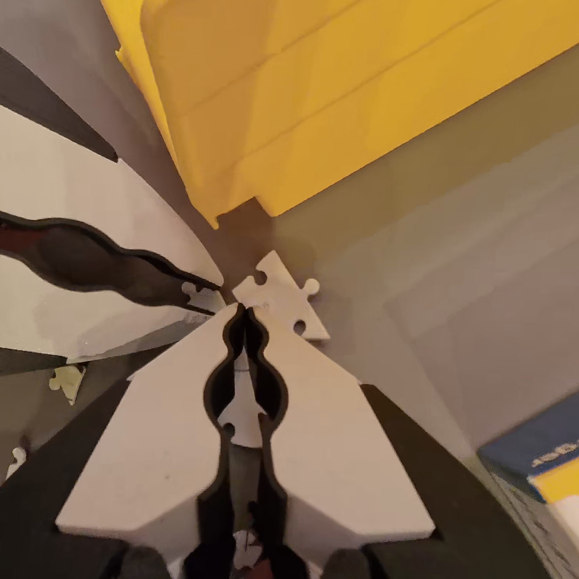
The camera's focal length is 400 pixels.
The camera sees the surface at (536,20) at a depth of 0.132 m.
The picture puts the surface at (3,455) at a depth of 0.157 m.
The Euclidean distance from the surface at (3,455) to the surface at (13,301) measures 0.102 m.
